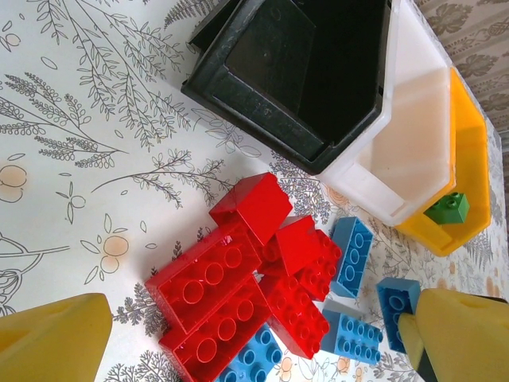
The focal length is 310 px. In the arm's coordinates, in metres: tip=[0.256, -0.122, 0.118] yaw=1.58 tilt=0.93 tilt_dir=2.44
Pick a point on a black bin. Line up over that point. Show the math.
Black bin: at (302, 72)
Where the gripper would land: (147, 285)
Offset right in the picture ≈ 0.138 m
Offset up in the picture ≈ 0.181 m
Picture right, in the arm's axes = (cos(yaw), sin(yaw)) = (cos(1.58), sin(1.58)) = (-0.009, 1.000)
Picture up, in the arm's axes = (-sin(yaw), cos(yaw)) = (-1.000, -0.009)
Move = offset right * picture right + offset up * picture up = 0.138 * (-0.009, 1.000) + 0.181 * (-1.000, -0.009) = (-0.182, 0.136) m
New position = tip + move = (0.256, -0.122) + (-0.182, 0.136) = (0.074, 0.014) m
Distance to move = sqrt((-0.182)^2 + 0.136^2) = 0.227 m
Lined up already (within 0.02 m)? 0.227 >= 0.02, so no
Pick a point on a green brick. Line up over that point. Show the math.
Green brick: at (449, 208)
Where the gripper would land: (147, 285)
Offset right in the picture ≈ 0.307 m
Offset up in the picture ≈ 0.059 m
Picture right, in the arm's axes = (cos(yaw), sin(yaw)) = (cos(1.58), sin(1.58)) = (-0.009, 1.000)
Picture up, in the arm's axes = (-sin(yaw), cos(yaw)) = (-1.000, -0.009)
Move = offset right * picture right + offset up * picture up = 0.307 * (-0.009, 1.000) + 0.059 * (-1.000, -0.009) = (-0.062, 0.306) m
New position = tip + move = (0.256, -0.122) + (-0.062, 0.306) = (0.194, 0.184) m
Distance to move = sqrt((-0.062)^2 + 0.306^2) = 0.312 m
Lined up already (within 0.02 m)? 0.312 >= 0.02, so no
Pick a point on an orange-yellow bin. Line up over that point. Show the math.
Orange-yellow bin: at (466, 183)
Where the gripper would land: (147, 285)
Offset right in the picture ≈ 0.370 m
Offset up in the picture ≈ 0.096 m
Picture right, in the arm's axes = (cos(yaw), sin(yaw)) = (cos(1.58), sin(1.58)) = (-0.009, 1.000)
Picture up, in the arm's axes = (-sin(yaw), cos(yaw)) = (-1.000, -0.009)
Move = offset right * picture right + offset up * picture up = 0.370 * (-0.009, 1.000) + 0.096 * (-1.000, -0.009) = (-0.099, 0.369) m
New position = tip + move = (0.256, -0.122) + (-0.099, 0.369) = (0.157, 0.247) m
Distance to move = sqrt((-0.099)^2 + 0.369^2) = 0.382 m
Lined up already (within 0.02 m)? 0.382 >= 0.02, so no
